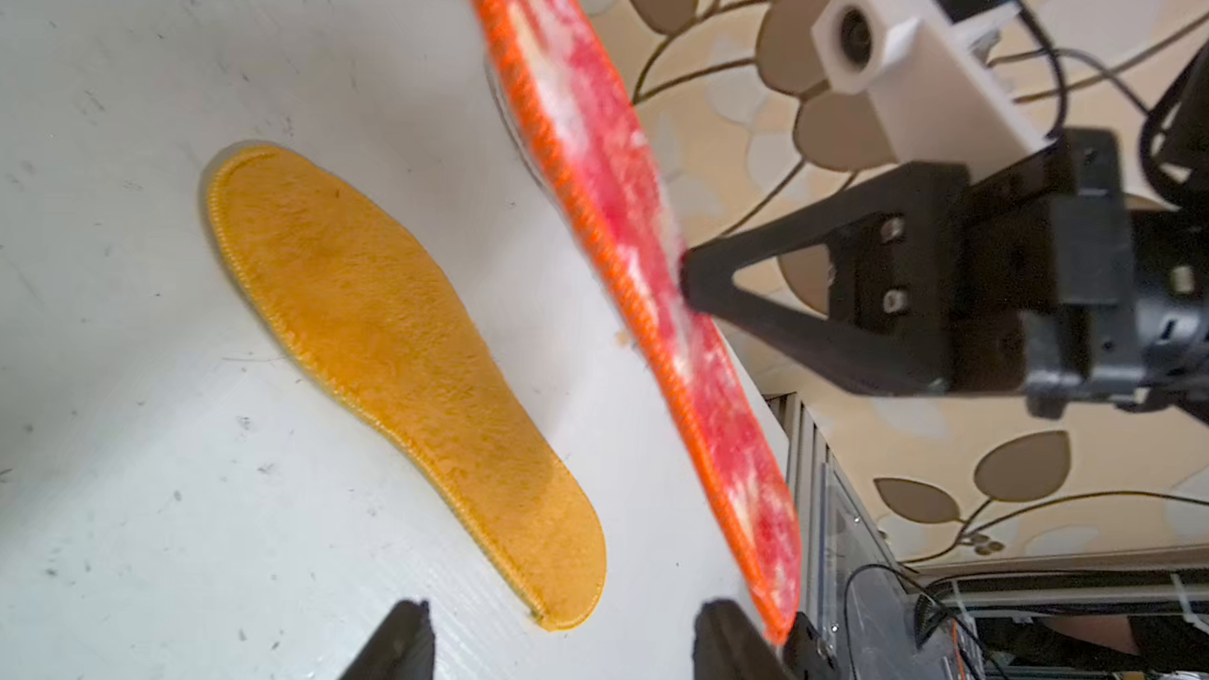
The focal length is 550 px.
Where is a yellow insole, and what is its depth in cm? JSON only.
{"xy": [354, 298], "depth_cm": 21.9}
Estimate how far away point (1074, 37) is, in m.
0.358
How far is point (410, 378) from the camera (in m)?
0.227
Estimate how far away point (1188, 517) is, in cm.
49.7
